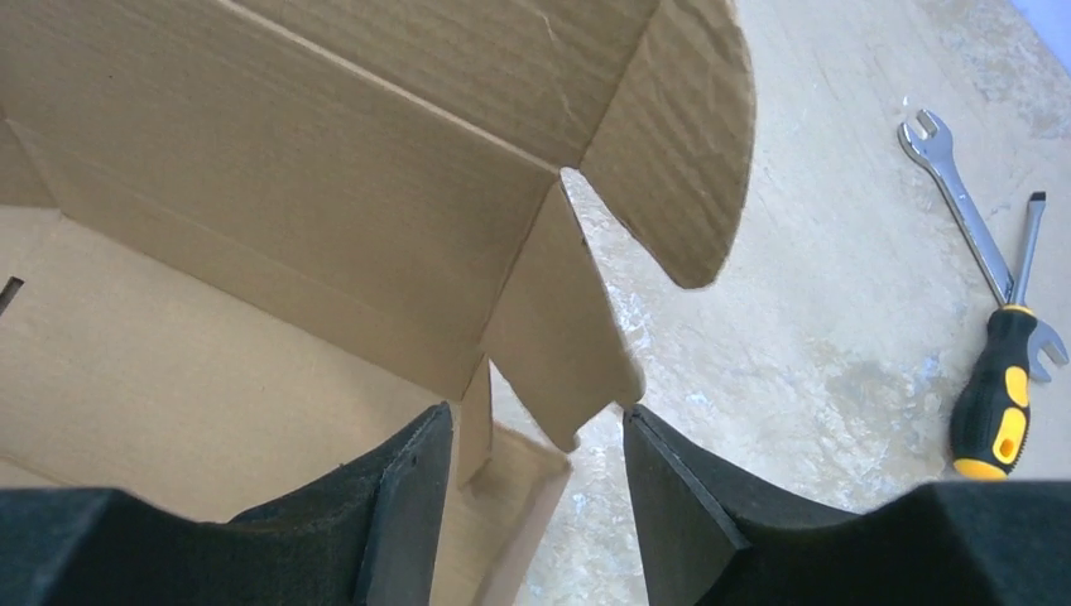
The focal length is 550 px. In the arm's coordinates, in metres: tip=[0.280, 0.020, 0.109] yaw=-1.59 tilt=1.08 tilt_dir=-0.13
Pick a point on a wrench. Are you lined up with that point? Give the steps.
Wrench: pixel (927, 150)
Where the gripper would land if lowered vertically: (490, 465)
Gap right in the picture ≈ 0.260 m
Gap up in the picture ≈ 0.184 m
Picture right, in the arm's axes = (cos(yaw), sin(yaw)) = (cos(-1.59), sin(-1.59)) = (-0.019, -1.000)
Picture up, in the arm's axes = (-sin(yaw), cos(yaw)) = (1.000, -0.019)
Move = gap right × picture right + gap up × picture up = 0.260 × (-0.019, -1.000) + 0.184 × (1.000, -0.019) = (0.179, -0.263) m
Goal = tip + move = (0.280, 0.020) + (0.179, -0.263) = (0.459, -0.243) m
Length of the move = √(0.179² + (-0.263)²) = 0.318 m
Lined up (within 0.02 m)? 0.318 ≥ 0.02, so no
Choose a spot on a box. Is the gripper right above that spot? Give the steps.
Box: pixel (292, 245)
Where the gripper would land if lowered vertically: (490, 465)
Gap right in the picture ≈ -0.076 m
Gap up in the picture ≈ 0.066 m
Picture right, in the arm's axes = (cos(yaw), sin(yaw)) = (cos(-1.59), sin(-1.59)) = (-0.019, -1.000)
Picture up, in the arm's axes = (-sin(yaw), cos(yaw)) = (1.000, -0.019)
Move = gap right × picture right + gap up × picture up = -0.076 × (-0.019, -1.000) + 0.066 × (1.000, -0.019) = (0.067, 0.075) m
Goal = tip + move = (0.280, 0.020) + (0.067, 0.075) = (0.347, 0.095) m
Length of the move = √(0.067² + 0.075²) = 0.101 m
Lined up (within 0.02 m)? 0.101 ≥ 0.02, so no
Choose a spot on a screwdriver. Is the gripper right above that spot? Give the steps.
Screwdriver: pixel (990, 410)
Where the gripper would land if lowered vertically: (490, 465)
Gap right in the picture ≈ 0.245 m
Gap up in the picture ≈ 0.025 m
Picture right, in the arm's axes = (cos(yaw), sin(yaw)) = (cos(-1.59), sin(-1.59)) = (-0.019, -1.000)
Picture up, in the arm's axes = (-sin(yaw), cos(yaw)) = (1.000, -0.019)
Move = gap right × picture right + gap up × picture up = 0.245 × (-0.019, -1.000) + 0.025 × (1.000, -0.019) = (0.020, -0.245) m
Goal = tip + move = (0.280, 0.020) + (0.020, -0.245) = (0.300, -0.225) m
Length of the move = √(0.020² + (-0.245)²) = 0.246 m
Lined up (within 0.02 m)? 0.246 ≥ 0.02, so no
